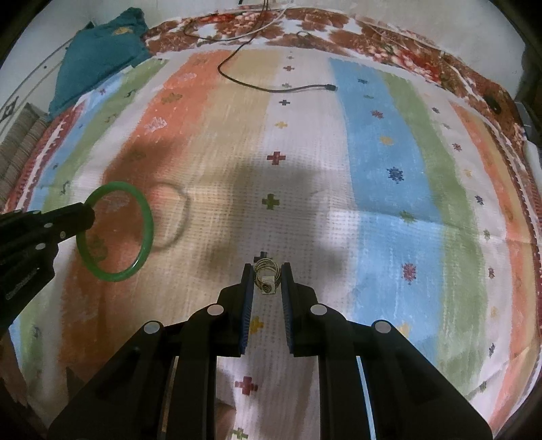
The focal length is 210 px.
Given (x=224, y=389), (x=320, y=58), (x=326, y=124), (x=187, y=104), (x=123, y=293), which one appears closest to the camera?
(x=224, y=389)

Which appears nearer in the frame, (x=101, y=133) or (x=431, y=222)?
(x=431, y=222)

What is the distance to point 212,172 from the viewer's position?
8.48 inches

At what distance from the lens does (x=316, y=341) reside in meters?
0.063

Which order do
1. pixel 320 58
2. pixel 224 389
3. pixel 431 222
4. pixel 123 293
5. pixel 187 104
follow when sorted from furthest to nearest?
pixel 320 58 → pixel 187 104 → pixel 431 222 → pixel 123 293 → pixel 224 389

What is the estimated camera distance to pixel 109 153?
232 mm

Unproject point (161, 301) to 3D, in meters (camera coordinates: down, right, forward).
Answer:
(0.073, -0.099, 0.162)

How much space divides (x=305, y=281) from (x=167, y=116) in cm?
29.4

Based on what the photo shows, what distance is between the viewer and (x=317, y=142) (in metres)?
0.230

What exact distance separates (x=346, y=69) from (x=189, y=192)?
385mm

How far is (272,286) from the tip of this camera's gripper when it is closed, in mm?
13

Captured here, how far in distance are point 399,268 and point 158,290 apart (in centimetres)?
22.8

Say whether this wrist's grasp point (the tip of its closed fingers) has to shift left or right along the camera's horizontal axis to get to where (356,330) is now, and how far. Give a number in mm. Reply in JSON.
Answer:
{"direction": "right", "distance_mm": 30}

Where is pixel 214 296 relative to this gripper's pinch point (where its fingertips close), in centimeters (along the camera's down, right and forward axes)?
(2.7, -4.9, 3.6)

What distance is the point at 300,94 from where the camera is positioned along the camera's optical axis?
272 mm

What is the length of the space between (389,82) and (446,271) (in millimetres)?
385

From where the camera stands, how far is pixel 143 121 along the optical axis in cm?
25.7

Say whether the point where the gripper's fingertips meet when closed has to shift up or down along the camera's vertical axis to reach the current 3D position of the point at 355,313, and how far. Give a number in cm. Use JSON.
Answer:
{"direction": "down", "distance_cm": 4.2}

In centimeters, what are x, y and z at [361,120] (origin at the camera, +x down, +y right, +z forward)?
(-14.3, 12.8, 25.0)

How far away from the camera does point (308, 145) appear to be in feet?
0.746

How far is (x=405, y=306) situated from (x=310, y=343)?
15.1 centimetres

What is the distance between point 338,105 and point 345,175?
136mm

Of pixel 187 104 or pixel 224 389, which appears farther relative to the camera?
pixel 187 104

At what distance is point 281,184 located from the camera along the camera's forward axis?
0.674 feet

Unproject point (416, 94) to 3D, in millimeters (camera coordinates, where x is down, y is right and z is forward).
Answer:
(-279, 321, 309)

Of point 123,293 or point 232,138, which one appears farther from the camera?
point 232,138

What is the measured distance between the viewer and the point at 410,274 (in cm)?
16.5
